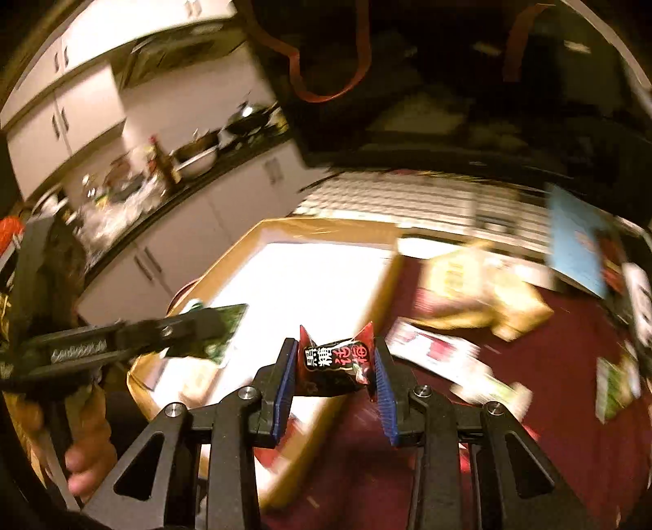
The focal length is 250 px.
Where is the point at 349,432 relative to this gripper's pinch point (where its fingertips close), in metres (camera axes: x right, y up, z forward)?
(0.014, -0.082, 0.039)

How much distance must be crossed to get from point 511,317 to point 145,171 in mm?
1453

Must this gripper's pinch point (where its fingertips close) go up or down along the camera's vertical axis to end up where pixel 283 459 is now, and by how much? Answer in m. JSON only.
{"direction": "down", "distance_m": 0.099}

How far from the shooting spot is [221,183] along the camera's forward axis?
0.981 meters

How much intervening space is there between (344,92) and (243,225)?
986 millimetres

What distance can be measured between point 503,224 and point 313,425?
310 mm

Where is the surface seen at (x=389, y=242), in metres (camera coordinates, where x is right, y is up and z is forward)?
(0.074, 0.046, 0.307)

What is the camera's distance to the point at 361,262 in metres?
0.310

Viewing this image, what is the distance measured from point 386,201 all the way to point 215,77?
158.6 centimetres

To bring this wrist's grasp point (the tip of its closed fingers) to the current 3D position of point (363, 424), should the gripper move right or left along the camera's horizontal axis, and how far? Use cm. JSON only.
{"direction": "right", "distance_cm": 2.5}

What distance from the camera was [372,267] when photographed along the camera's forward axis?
29.8 cm

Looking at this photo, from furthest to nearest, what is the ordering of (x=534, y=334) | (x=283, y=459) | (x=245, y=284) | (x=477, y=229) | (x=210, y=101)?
1. (x=210, y=101)
2. (x=245, y=284)
3. (x=477, y=229)
4. (x=534, y=334)
5. (x=283, y=459)

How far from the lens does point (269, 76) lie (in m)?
0.349

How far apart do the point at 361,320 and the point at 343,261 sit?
10.7 cm

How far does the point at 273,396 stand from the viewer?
0.073 meters

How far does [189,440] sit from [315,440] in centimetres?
12.9

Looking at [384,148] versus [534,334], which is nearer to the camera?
[534,334]

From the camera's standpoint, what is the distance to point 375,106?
322 millimetres

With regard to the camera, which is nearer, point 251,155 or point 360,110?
point 360,110

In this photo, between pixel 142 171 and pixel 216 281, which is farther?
pixel 142 171

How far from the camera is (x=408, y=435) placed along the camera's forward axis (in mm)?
61

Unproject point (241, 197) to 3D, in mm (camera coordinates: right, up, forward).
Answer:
(-421, 381, 1088)

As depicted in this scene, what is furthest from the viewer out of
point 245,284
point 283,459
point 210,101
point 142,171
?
point 210,101

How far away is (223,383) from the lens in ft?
0.722

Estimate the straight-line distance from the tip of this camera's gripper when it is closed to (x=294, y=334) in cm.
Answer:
12.8

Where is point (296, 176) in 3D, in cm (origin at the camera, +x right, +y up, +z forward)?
(-18.9, 57.0, 131.0)

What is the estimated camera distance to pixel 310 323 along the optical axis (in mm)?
257
